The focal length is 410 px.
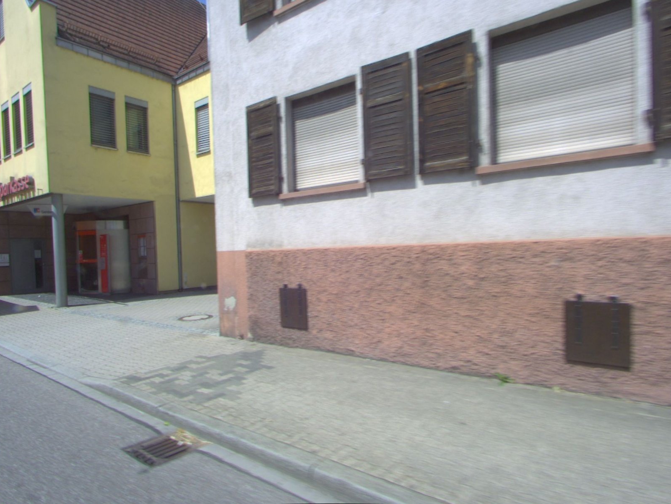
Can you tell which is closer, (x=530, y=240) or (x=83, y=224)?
(x=530, y=240)

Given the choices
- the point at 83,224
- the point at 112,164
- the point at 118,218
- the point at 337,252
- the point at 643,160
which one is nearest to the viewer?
the point at 643,160

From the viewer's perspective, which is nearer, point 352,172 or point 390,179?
point 390,179

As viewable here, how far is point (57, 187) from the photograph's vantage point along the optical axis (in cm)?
1138

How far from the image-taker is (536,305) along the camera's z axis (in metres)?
4.12

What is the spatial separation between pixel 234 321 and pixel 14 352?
3733 millimetres

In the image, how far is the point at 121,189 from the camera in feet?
41.9

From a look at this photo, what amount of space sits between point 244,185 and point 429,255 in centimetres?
338

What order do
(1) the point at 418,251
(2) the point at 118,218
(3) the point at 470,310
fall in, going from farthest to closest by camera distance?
(2) the point at 118,218
(1) the point at 418,251
(3) the point at 470,310

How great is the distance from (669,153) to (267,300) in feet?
16.5

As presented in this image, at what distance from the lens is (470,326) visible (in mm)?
4498

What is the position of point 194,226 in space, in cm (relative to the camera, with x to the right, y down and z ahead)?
(-510, -88, 1481)

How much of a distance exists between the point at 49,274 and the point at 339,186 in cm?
1565

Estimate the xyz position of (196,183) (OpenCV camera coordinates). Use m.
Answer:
(-4.71, -2.23, 13.92)

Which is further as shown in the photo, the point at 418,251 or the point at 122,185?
the point at 122,185

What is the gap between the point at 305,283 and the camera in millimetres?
5866

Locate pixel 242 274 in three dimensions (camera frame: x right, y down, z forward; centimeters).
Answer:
(-154, 35, 675)

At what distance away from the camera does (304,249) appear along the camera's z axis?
19.3ft

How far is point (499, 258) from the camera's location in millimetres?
4311

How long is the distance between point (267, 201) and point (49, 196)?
8243 millimetres

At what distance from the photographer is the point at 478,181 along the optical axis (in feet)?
14.8

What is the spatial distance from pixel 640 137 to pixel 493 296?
6.22ft

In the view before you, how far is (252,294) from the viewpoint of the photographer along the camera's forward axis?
6533 millimetres
